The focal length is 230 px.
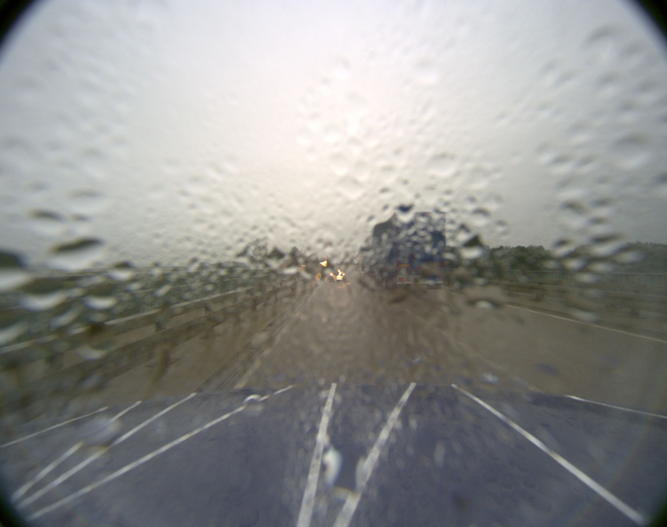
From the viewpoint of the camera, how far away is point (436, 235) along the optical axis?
10.2m

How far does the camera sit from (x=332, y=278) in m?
24.8

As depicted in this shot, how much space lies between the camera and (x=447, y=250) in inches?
400

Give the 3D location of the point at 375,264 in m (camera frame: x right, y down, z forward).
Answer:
(2.97, -0.11, 16.92)

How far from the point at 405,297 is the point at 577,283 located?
18.4 feet

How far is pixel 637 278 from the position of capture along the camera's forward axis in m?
6.36

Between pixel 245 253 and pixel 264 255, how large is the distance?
314 centimetres

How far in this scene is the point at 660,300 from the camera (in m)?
5.76

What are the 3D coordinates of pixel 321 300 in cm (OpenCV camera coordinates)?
(-64, 165, 1125)

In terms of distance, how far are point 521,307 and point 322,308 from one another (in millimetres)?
6943

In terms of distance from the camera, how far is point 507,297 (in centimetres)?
1010

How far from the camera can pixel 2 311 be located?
369 centimetres

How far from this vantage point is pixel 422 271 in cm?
1012

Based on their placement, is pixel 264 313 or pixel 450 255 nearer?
pixel 264 313

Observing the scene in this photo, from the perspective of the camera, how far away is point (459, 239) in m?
10.2

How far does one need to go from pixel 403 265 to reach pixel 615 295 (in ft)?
20.3

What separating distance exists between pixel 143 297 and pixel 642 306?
1227cm

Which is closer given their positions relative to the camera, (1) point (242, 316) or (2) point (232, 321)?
(2) point (232, 321)

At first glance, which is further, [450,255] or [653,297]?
[450,255]

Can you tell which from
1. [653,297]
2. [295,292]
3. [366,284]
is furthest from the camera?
[366,284]

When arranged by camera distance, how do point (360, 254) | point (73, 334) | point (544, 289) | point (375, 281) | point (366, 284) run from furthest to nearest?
1. point (360, 254)
2. point (366, 284)
3. point (375, 281)
4. point (544, 289)
5. point (73, 334)

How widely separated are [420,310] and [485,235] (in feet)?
14.7

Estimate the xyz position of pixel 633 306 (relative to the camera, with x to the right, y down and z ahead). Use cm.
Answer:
(700, 95, 548)
